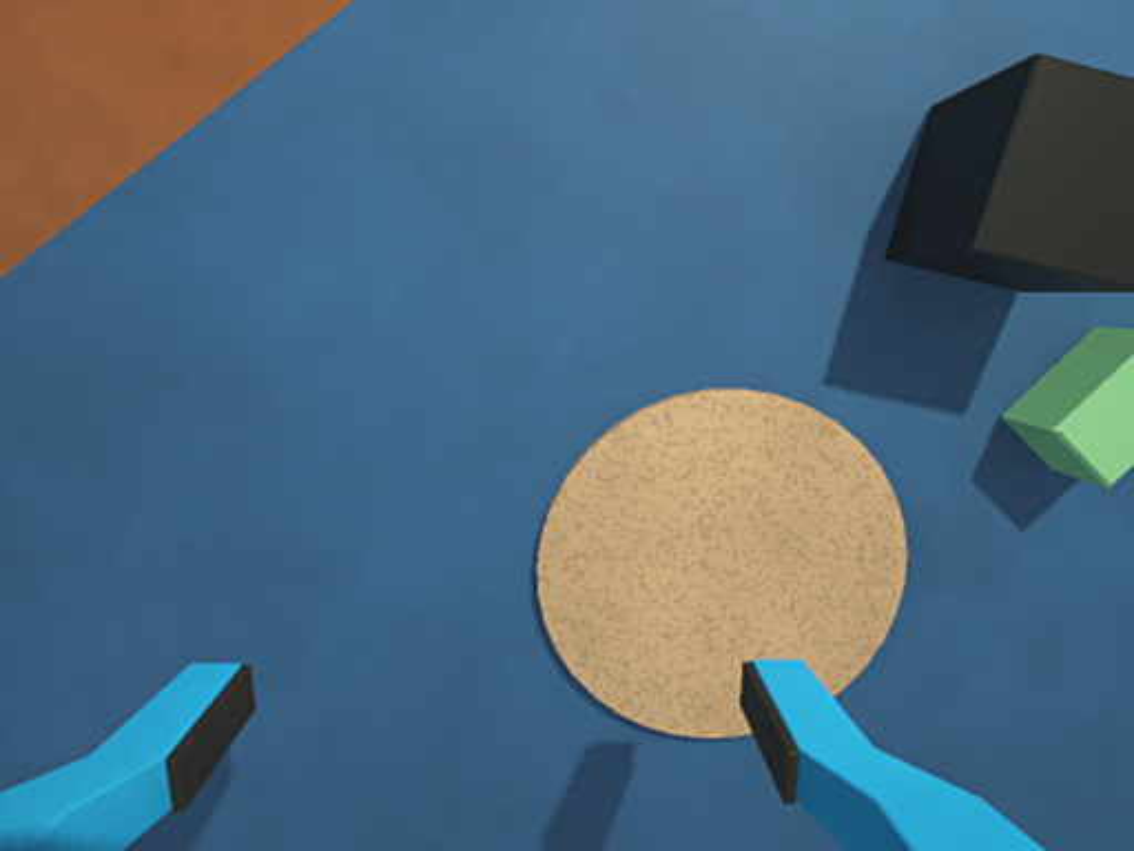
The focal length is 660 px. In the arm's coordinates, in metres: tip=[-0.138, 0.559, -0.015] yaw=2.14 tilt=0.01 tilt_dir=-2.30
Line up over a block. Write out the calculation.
Block: at (1084, 408)
Going straight down, the gripper lands at: (516, 565)
Offset right in the image ~ 0.130 m
Offset up in the image ~ 0.046 m
Image right, in the arm's axes = (cos(yaw), sin(yaw)) = (cos(2.14), sin(2.14)) = (-0.539, 0.842)
Image up, in the arm's axes = (-sin(yaw), cos(yaw)) = (-0.842, -0.539)
Move = offset right * image right + offset up * image up = 0.130 * (-0.539, 0.842) + 0.046 * (-0.842, -0.539) = (-0.109, 0.085) m
New position = tip + move = (-0.138, 0.559) + (-0.109, 0.085) = (-0.247, 0.644) m
Distance to move = sqrt((-0.109)**2 + 0.085**2) = 0.138 m
Already lined up (within 0.02 m)? 0.138 >= 0.02, so no
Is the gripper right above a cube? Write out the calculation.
Cube: at (1026, 182)
Going straight down, the gripper lands at: (516, 565)
Offset right in the image ~ 0.099 m
Offset up in the image ~ 0.092 m
Image right, in the arm's axes = (cos(yaw), sin(yaw)) = (cos(2.14), sin(2.14)) = (-0.539, 0.842)
Image up, in the arm's axes = (-sin(yaw), cos(yaw)) = (-0.842, -0.539)
Move = offset right * image right + offset up * image up = 0.099 * (-0.539, 0.842) + 0.092 * (-0.842, -0.539) = (-0.131, 0.034) m
New position = tip + move = (-0.138, 0.559) + (-0.131, 0.034) = (-0.269, 0.593) m
Distance to move = sqrt((-0.131)**2 + 0.034**2) = 0.135 m
Lined up (within 0.02 m)? 0.135 >= 0.02, so no
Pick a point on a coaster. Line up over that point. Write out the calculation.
Coaster: at (718, 557)
Going straight down, the gripper lands at: (516, 565)
Offset right in the image ~ 0.053 m
Offset up in the image ~ 0.004 m
Image right, in the arm's axes = (cos(yaw), sin(yaw)) = (cos(2.14), sin(2.14)) = (-0.539, 0.842)
Image up, in the arm's axes = (-sin(yaw), cos(yaw)) = (-0.842, -0.539)
Move = offset right * image right + offset up * image up = 0.053 * (-0.539, 0.842) + 0.004 * (-0.842, -0.539) = (-0.032, 0.042) m
New position = tip + move = (-0.138, 0.559) + (-0.032, 0.042) = (-0.170, 0.601) m
Distance to move = sqrt((-0.032)**2 + 0.042**2) = 0.053 m
Already lined up (within 0.02 m)? 0.053 >= 0.02, so no
